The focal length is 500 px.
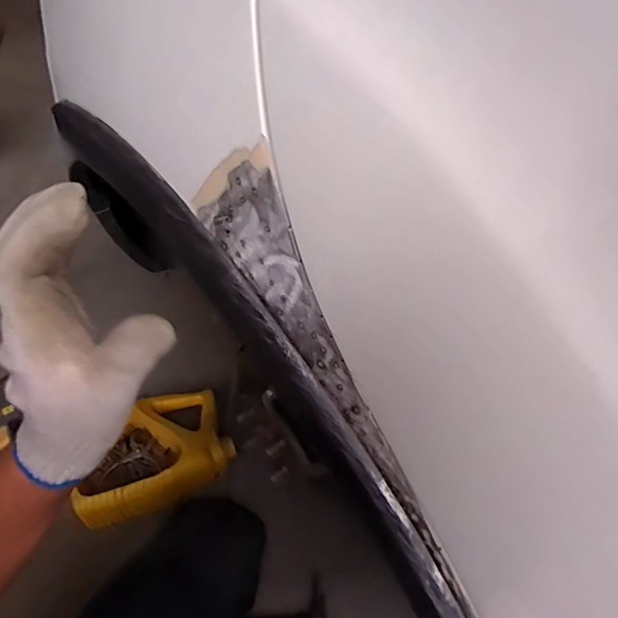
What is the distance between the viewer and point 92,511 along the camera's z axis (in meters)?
0.86

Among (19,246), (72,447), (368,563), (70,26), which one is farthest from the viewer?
(368,563)

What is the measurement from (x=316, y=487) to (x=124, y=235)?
1.908 ft

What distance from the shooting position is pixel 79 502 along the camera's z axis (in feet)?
2.82

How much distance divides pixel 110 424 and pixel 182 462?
680mm

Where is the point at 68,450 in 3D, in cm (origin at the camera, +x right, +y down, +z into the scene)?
(-13.6, 8.0, 28.0)

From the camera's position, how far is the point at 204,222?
0.914ft

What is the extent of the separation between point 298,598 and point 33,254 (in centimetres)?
80.3

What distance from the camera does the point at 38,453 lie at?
28.2 cm

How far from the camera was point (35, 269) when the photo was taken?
0.25m

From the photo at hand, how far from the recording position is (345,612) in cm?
86.4

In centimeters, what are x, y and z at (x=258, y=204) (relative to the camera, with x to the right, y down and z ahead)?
(-2.5, -5.1, 24.0)

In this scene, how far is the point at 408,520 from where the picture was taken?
0.834 ft

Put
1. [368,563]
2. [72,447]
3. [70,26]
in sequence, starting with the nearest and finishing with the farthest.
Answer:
1. [72,447]
2. [70,26]
3. [368,563]

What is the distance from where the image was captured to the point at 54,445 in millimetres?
277

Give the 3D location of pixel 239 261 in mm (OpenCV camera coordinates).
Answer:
(-37, -26, 268)

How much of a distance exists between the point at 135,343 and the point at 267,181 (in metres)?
0.10

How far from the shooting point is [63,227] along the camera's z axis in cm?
25.0

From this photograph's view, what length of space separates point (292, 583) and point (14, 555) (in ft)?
2.05

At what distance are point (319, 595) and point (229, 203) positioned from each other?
2.580 ft

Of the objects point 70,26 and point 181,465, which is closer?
point 70,26

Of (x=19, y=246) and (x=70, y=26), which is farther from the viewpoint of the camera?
(x=70, y=26)

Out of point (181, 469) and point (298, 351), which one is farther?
point (181, 469)
